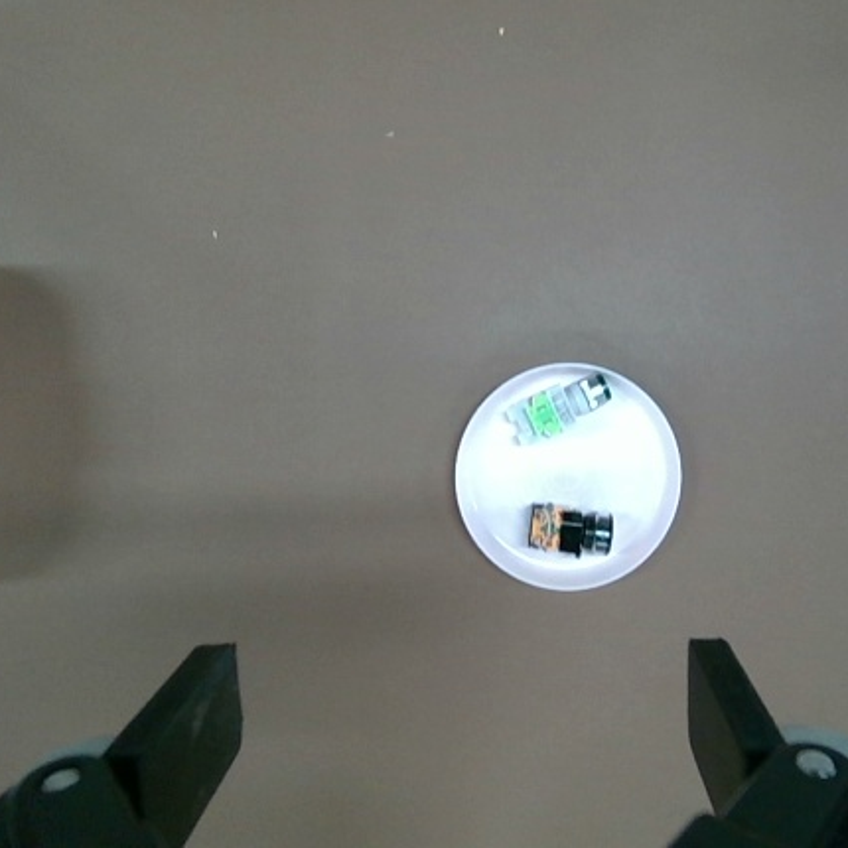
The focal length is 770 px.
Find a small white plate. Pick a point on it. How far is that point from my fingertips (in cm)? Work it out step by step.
Where the fingertips would meet: pixel (462, 655), depth ~ 16.4 cm
Small white plate: pixel (616, 458), depth ~ 63.6 cm
Ahead = object depth - fingertip depth = 63.6 - 16.4 = 47.2 cm
Right of the fingertips ~ 9.7 cm
Down from the fingertips ~ 0.7 cm
Total distance = sqrt(ahead**2 + right**2 + down**2) = sqrt(47.2**2 + 9.7**2 + 0.7**2) = 48.2 cm
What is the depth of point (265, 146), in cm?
63.2
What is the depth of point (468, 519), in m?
0.620
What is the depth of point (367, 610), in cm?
63.1
